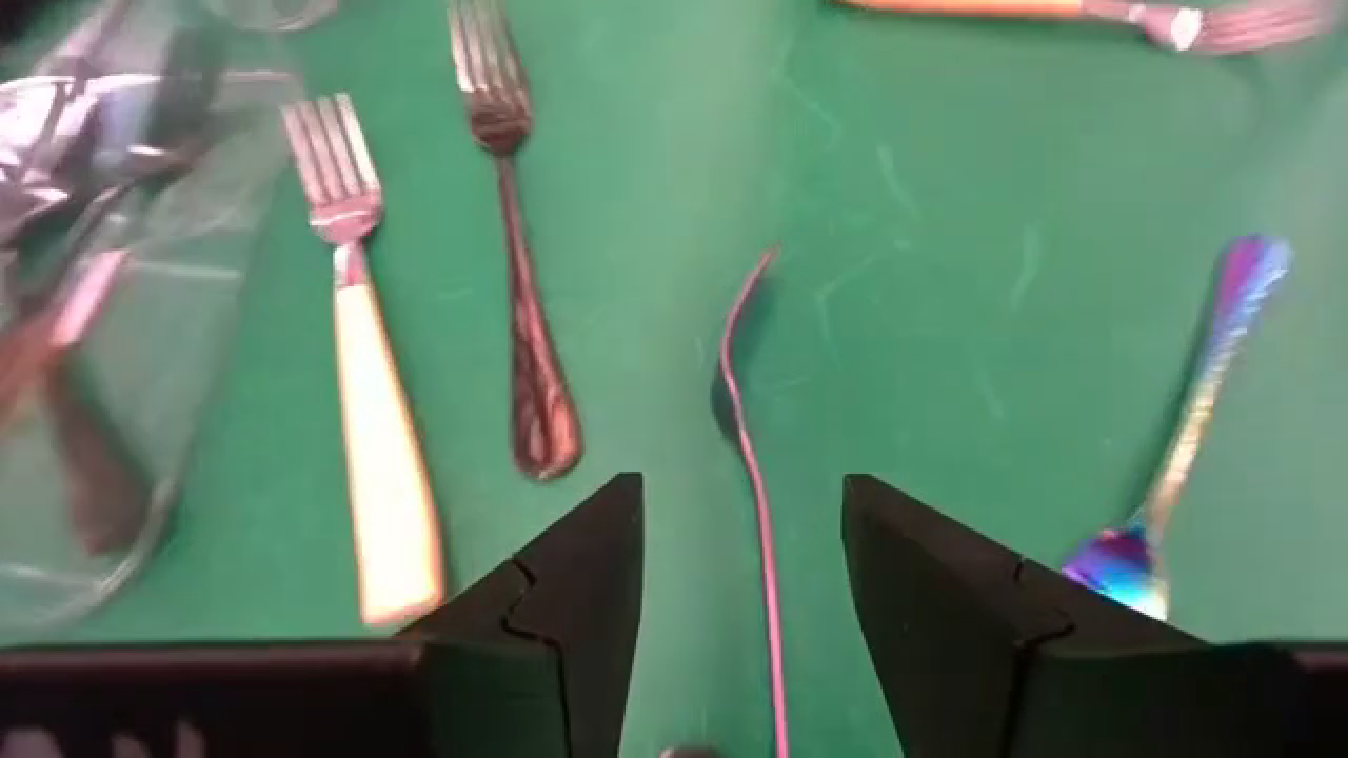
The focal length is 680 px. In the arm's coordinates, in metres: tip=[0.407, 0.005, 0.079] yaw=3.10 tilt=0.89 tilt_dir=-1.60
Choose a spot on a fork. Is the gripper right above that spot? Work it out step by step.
Fork: at (401, 567)
Where the gripper would land: (729, 611)
Error right in the image ~ -0.082 m
Error up in the image ~ 0.009 m
Image right, in the arm's axes = (cos(yaw), sin(yaw)) = (cos(3.10), sin(3.10)) = (-0.999, 0.042)
Image up, in the arm's axes = (-sin(yaw), cos(yaw)) = (-0.042, -0.999)
Move = error right * image right + error up * image up = -0.082 * (-0.999, 0.042) + 0.009 * (-0.042, -0.999) = (0.082, -0.012) m
Goal = tip + move = (0.407, 0.005) + (0.082, -0.012) = (0.489, -0.007) m
Length of the move = sqrt(0.082**2 + (-0.012)**2) = 0.083 m
Lined up (within 0.02 m)? 0.083 >= 0.02, so no
